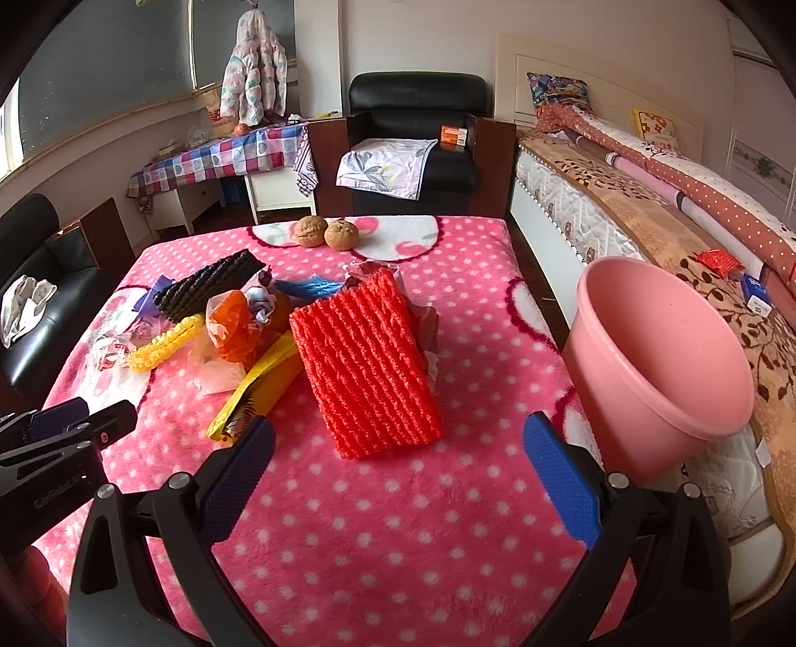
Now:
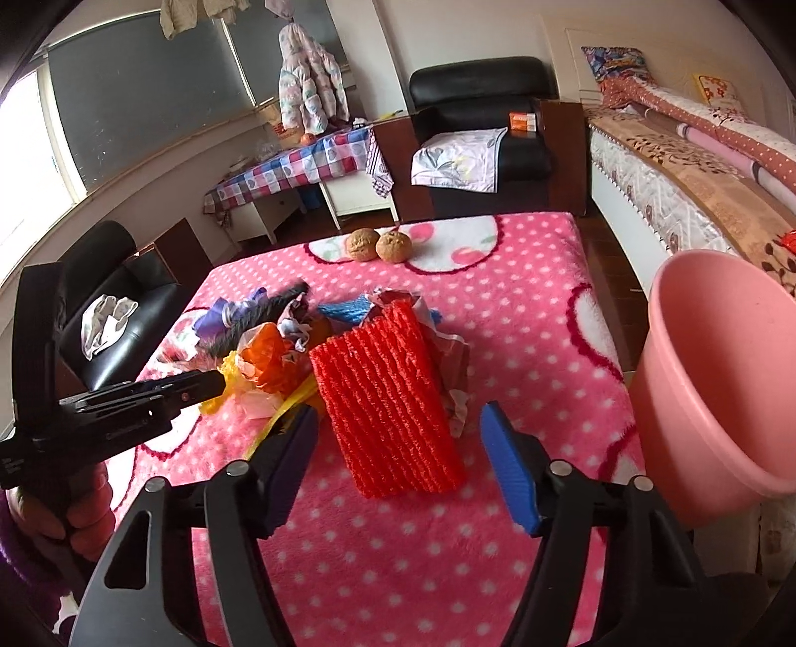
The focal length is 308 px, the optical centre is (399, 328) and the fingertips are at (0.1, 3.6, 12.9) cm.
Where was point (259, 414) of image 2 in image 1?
[218, 388]
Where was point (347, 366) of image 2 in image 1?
[331, 327]
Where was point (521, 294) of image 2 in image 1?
[463, 284]
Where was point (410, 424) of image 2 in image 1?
[395, 378]
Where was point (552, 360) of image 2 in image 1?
[497, 336]
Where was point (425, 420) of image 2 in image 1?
[409, 374]
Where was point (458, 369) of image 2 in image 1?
[432, 333]
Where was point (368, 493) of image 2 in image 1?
[351, 454]
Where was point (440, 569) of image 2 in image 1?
[431, 520]
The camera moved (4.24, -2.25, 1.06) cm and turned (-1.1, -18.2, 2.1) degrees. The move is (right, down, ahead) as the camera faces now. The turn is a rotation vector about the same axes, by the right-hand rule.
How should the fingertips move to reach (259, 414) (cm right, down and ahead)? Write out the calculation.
Same point in image 1: (218, 388)
Lens distortion: too large to triangulate
Estimated depth ≈ 20.7 cm
Right of the camera ≈ -10.5 cm
Down from the camera ≈ 6.5 cm
Offset = (right, down, depth) − fingertips = (-10.5, 6.5, 20.7) − (0.1, 3.6, 12.9) = (-10.6, 2.9, 7.8) cm
Between the fingers? no
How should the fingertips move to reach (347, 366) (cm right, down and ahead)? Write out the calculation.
Same point in image 1: (331, 327)
Lens distortion: small
With the camera's turn undone = (331, 327) rotated by (1.1, 18.2, -2.1) degrees = (430, 322)
Disparity in x = 430 − 347 = 83 px
Pixels from centre = 430 − 399 = 31 px
Depth = (focal length × move right − pixels from centre × move ahead) / disparity = (308 × 4.24 − 31 × 1.06) / 83 = (1305.92 − 32.86) / 83 = 1273.06 / 83 = 15.3 cm
Right of the camera = (x − centre x) × depth / focal length = (347 − 399) × 15.3 / 308 = -2.6 cm
Down from the camera = (y − centre y) × depth / focal length = (366 − 328) × 15.3 / 308 = 1.9 cm
Offset = (right, down, depth) − fingertips = (-2.6, 1.9, 15.3) − (0.1, 3.6, 12.9) = (-2.7, -1.7, 2.4) cm
Between the fingers? no
